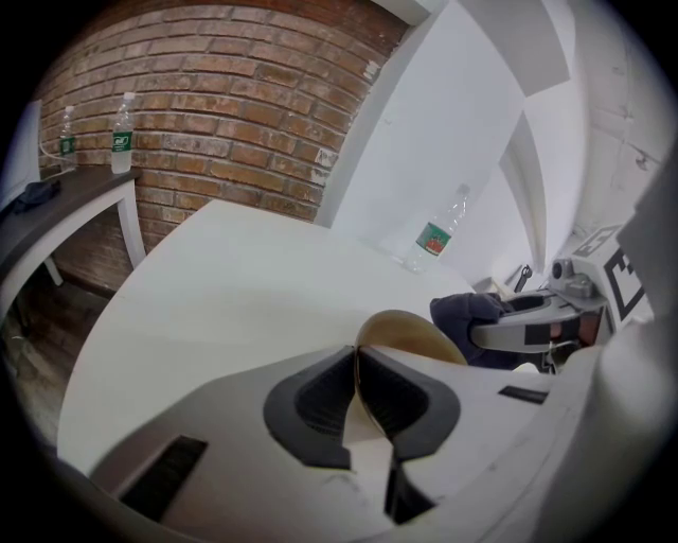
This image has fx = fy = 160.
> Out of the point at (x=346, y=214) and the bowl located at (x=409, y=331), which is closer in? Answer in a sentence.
Weighing the point at (x=346, y=214) against the bowl located at (x=409, y=331) for camera distance, the nearer is the bowl located at (x=409, y=331).
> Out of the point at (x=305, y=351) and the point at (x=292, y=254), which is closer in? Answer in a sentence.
Weighing the point at (x=305, y=351) against the point at (x=292, y=254) for camera distance, the nearer is the point at (x=305, y=351).
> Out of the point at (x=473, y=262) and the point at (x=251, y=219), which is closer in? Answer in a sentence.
Weighing the point at (x=473, y=262) against the point at (x=251, y=219) for camera distance, the nearer is the point at (x=251, y=219).
